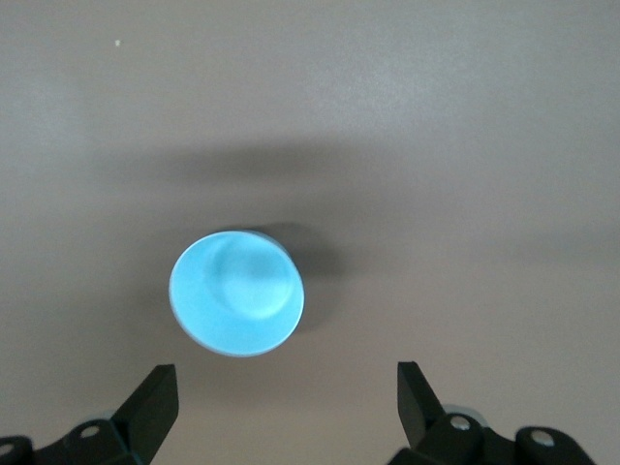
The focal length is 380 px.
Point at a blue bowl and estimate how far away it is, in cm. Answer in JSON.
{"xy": [235, 281], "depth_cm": 36.1}
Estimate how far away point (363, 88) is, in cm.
30.6
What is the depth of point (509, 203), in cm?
32.5
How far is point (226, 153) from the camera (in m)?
0.326
